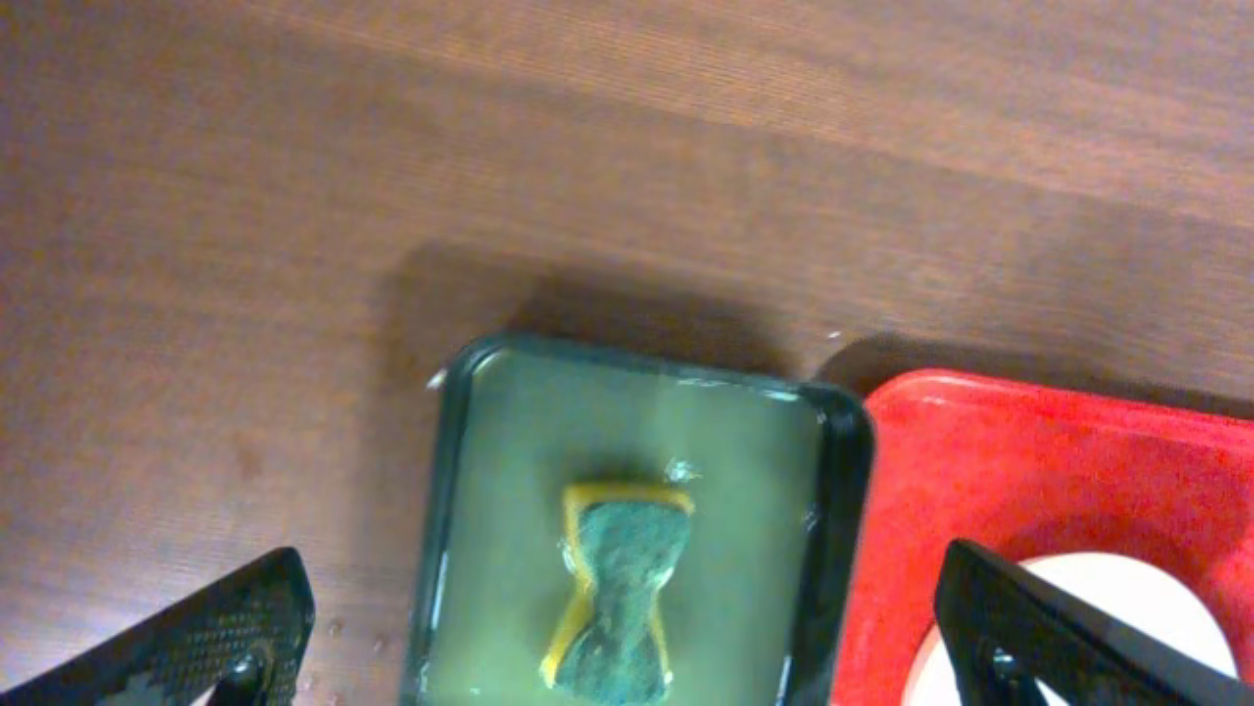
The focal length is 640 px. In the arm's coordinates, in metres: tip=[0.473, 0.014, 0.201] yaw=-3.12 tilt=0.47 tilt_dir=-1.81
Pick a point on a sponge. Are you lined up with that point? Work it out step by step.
Sponge: pixel (608, 665)
Where the gripper would land: (570, 422)
Error right in the picture ~ 0.016 m
Error up in the picture ~ -0.105 m
Picture right, in the arm's axes = (cos(yaw), sin(yaw)) = (cos(-3.12), sin(-3.12)) = (-1.000, -0.022)
Picture up, in the arm's axes = (-sin(yaw), cos(yaw)) = (0.022, -1.000)
Move = error right * picture right + error up * picture up = 0.016 * (-1.000, -0.022) + (-0.105) * (0.022, -1.000) = (-0.018, 0.105) m
Goal = tip + move = (0.473, 0.014) + (-0.018, 0.105) = (0.455, 0.119) m
Length of the move = sqrt((-0.018)**2 + 0.105**2) = 0.107 m
Lined up (within 0.02 m)? 0.107 >= 0.02, so no
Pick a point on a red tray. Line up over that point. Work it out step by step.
Red tray: pixel (1029, 469)
Where the gripper would land: (570, 422)
Error right in the picture ~ 0.241 m
Error up in the picture ~ -0.027 m
Picture right, in the arm's axes = (cos(yaw), sin(yaw)) = (cos(-3.12), sin(-3.12)) = (-1.000, -0.022)
Picture up, in the arm's axes = (-sin(yaw), cos(yaw)) = (0.022, -1.000)
Move = error right * picture right + error up * picture up = 0.241 * (-1.000, -0.022) + (-0.027) * (0.022, -1.000) = (-0.242, 0.022) m
Goal = tip + move = (0.473, 0.014) + (-0.242, 0.022) = (0.231, 0.036) m
Length of the move = sqrt((-0.242)**2 + 0.022**2) = 0.243 m
Lined up to begin with (within 0.02 m)? 0.243 >= 0.02, so no
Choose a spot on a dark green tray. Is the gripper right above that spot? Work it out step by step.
Dark green tray: pixel (843, 471)
Where the gripper would land: (570, 422)
Error right in the picture ~ 0.127 m
Error up in the picture ~ -0.022 m
Picture right, in the arm's axes = (cos(yaw), sin(yaw)) = (cos(-3.12), sin(-3.12)) = (-1.000, -0.022)
Picture up, in the arm's axes = (-sin(yaw), cos(yaw)) = (0.022, -1.000)
Move = error right * picture right + error up * picture up = 0.127 * (-1.000, -0.022) + (-0.022) * (0.022, -1.000) = (-0.127, 0.019) m
Goal = tip + move = (0.473, 0.014) + (-0.127, 0.019) = (0.346, 0.033) m
Length of the move = sqrt((-0.127)**2 + 0.019**2) = 0.128 m
Lined up (within 0.02 m)? 0.128 >= 0.02, so no
